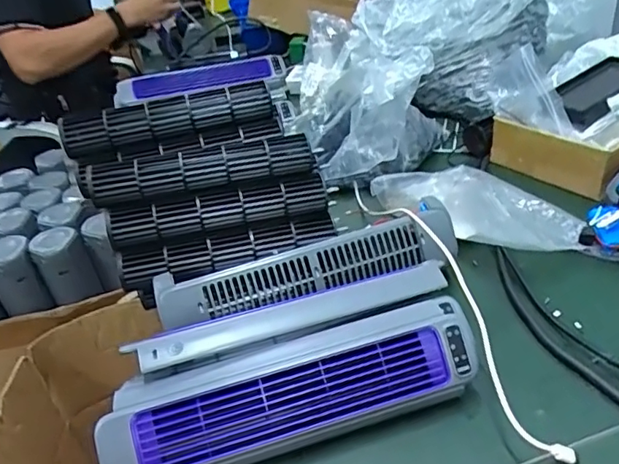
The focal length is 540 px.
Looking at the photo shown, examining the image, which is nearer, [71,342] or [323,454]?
[323,454]

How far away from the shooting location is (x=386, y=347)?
17.10 inches

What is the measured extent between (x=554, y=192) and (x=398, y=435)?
40.9cm

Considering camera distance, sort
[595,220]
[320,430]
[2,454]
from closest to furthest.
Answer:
[320,430] → [595,220] → [2,454]

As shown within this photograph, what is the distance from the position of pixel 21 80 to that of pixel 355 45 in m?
0.709

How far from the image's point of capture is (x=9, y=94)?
114.0 cm

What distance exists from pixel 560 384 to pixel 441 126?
0.474 m

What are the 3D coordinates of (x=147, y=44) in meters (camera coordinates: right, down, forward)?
(-0.371, -0.429, 1.229)

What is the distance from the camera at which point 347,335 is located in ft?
1.473

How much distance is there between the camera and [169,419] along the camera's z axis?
15.89 inches

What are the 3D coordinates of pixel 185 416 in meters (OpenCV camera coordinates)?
(-0.094, 0.140, 0.406)

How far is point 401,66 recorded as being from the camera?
0.685 meters

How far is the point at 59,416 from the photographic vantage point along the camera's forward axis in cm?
88.2

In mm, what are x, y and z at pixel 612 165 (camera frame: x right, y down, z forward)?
(353, -78, 627)

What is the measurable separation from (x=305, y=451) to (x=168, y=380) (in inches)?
4.86

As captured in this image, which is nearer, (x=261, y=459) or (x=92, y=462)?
(x=261, y=459)

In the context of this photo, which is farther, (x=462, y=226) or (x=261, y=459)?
(x=462, y=226)

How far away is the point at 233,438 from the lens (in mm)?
410

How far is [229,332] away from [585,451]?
0.288 metres

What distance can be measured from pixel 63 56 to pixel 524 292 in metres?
0.894

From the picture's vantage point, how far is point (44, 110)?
1.146 meters

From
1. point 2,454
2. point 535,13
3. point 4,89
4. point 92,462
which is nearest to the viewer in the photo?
point 2,454

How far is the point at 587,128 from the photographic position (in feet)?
2.208
